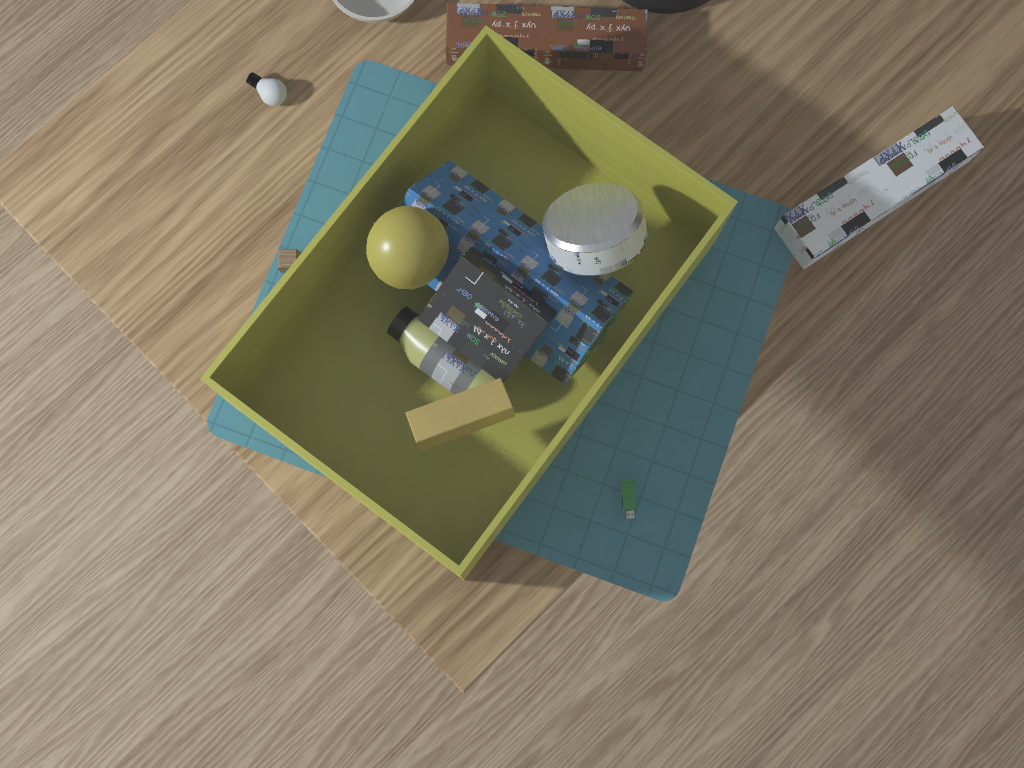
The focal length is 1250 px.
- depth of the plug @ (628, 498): 1.09 m.
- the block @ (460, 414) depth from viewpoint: 1.02 m.
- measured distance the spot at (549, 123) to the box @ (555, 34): 0.08 m.
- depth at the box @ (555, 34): 1.14 m.
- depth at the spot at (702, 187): 1.04 m.
